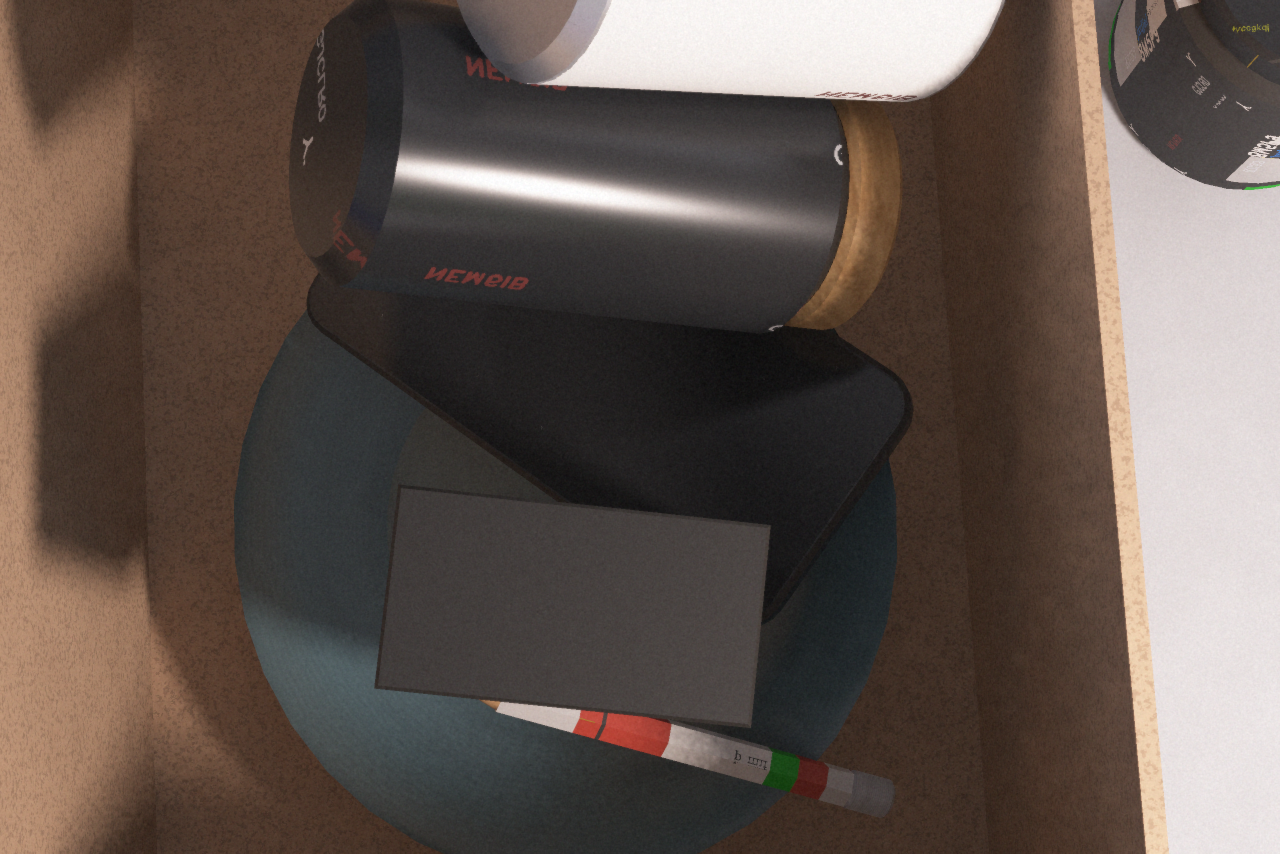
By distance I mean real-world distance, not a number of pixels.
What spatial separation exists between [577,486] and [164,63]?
0.729 ft

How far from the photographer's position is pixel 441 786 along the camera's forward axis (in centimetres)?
62.6

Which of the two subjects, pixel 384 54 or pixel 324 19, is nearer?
pixel 384 54

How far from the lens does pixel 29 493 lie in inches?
21.75

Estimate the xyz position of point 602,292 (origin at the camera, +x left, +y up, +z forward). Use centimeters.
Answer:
(0.9, 3.1, 51.9)

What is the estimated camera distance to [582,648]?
48.4 cm

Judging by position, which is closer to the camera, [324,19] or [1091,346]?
[1091,346]

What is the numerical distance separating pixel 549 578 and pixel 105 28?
27.6cm

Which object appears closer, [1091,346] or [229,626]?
[1091,346]

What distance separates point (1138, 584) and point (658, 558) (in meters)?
0.103

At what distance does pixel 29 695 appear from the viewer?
54.2 cm

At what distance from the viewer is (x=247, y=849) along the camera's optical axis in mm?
671

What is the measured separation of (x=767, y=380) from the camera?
0.578 metres

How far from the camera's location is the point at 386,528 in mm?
642

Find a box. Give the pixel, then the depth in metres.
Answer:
(573, 606), 0.485 metres

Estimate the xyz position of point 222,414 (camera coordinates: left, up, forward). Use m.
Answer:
(0.129, 0.004, 0.689)

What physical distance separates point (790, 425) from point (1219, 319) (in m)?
0.190

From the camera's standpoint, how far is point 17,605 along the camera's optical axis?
0.536m
